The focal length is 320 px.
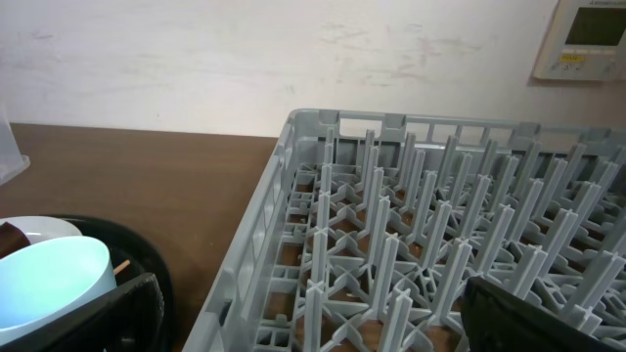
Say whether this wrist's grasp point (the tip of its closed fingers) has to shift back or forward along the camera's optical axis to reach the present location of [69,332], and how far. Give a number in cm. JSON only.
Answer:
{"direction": "back", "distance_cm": 3.4}

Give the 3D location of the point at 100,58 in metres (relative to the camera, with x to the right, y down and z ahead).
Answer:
(-0.392, -0.219, 0.588)

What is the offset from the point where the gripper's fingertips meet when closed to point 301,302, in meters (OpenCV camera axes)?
(-0.007, 0.077, 0.183)

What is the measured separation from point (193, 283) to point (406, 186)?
0.985 ft

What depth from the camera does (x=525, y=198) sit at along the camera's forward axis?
13.28 inches

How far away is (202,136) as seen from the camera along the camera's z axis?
635 millimetres

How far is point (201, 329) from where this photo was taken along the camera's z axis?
15.9 centimetres

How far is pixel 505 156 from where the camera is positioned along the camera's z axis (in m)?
0.45

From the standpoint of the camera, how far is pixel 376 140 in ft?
1.55

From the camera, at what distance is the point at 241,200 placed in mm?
443

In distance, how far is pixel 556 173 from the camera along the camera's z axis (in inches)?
14.56

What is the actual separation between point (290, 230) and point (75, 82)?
55.4cm

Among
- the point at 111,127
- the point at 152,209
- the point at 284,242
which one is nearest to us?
the point at 284,242

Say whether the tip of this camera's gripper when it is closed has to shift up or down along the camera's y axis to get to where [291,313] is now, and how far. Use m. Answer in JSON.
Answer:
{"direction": "down", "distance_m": 0.087}

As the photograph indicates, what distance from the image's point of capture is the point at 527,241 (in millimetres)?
368

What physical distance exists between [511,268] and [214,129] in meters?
0.55

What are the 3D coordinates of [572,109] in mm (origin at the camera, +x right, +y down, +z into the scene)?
(486, -123, 582)

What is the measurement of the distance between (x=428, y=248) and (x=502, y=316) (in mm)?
242

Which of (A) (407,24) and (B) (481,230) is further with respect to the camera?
(A) (407,24)

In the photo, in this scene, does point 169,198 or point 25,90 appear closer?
point 169,198

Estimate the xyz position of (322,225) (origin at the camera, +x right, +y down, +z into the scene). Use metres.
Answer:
(0.011, 0.047, 0.299)

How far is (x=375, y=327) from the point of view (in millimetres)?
272

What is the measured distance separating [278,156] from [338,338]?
0.18m

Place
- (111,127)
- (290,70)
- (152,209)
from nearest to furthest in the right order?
1. (152,209)
2. (290,70)
3. (111,127)

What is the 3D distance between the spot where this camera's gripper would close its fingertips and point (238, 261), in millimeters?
119

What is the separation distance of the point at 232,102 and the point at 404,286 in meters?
0.47
